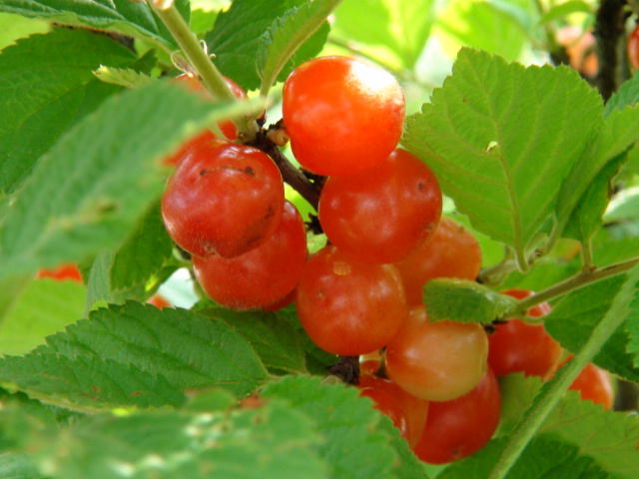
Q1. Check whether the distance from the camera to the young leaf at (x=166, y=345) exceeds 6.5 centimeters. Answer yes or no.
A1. Yes

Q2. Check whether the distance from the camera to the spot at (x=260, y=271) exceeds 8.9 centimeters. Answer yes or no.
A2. Yes

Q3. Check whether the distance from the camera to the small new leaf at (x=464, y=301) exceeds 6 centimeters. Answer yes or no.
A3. Yes

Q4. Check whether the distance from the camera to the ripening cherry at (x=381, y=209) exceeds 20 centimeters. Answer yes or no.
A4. No

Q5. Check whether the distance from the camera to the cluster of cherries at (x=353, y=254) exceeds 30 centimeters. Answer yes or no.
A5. No

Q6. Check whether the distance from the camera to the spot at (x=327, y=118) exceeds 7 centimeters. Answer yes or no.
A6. Yes

